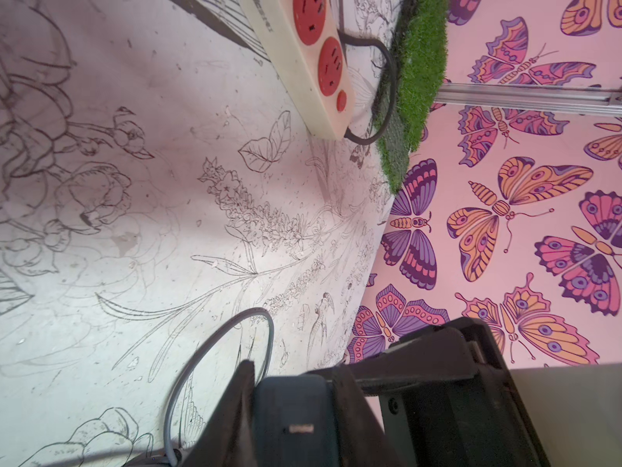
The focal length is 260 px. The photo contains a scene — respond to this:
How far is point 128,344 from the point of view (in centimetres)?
14.9

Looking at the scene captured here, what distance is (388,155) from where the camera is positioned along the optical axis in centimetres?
50.0

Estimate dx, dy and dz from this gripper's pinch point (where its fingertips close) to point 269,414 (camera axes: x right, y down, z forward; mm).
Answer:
(-7, 3, -15)

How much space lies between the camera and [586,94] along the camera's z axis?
23.38 inches

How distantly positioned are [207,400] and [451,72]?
2.686 ft

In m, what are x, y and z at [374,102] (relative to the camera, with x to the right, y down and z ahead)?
(0.092, -0.181, 0.388)

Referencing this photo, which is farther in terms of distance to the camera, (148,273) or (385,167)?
(385,167)

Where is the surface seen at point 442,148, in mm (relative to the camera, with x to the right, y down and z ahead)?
(359, -219, 736)

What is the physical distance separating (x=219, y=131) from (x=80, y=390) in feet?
0.511

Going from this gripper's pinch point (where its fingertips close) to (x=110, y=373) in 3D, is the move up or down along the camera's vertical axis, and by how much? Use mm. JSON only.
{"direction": "down", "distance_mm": 26}

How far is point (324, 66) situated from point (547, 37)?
1.957ft

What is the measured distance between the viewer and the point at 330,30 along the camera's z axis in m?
0.187

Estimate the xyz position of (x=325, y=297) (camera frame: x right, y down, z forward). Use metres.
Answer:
(0.023, 0.102, 0.449)

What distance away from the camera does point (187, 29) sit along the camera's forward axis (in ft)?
0.422

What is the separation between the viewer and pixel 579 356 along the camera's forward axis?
562mm

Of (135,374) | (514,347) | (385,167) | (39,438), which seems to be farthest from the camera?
(514,347)

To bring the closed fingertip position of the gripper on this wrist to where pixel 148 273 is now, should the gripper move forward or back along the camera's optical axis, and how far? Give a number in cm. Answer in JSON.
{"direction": "forward", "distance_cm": 5.2}

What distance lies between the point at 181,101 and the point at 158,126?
0.062 feet

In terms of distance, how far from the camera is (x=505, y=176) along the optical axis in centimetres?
65.9

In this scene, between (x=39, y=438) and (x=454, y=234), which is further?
(x=454, y=234)

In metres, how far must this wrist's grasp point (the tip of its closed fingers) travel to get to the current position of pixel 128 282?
0.107

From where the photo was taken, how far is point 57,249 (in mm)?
107

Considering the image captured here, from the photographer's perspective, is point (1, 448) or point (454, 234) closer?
point (1, 448)

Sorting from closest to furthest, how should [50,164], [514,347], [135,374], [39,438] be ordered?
1. [50,164]
2. [39,438]
3. [135,374]
4. [514,347]

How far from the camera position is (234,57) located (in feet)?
0.518

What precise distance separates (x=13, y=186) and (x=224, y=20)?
0.420 feet

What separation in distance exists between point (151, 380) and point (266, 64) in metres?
0.219
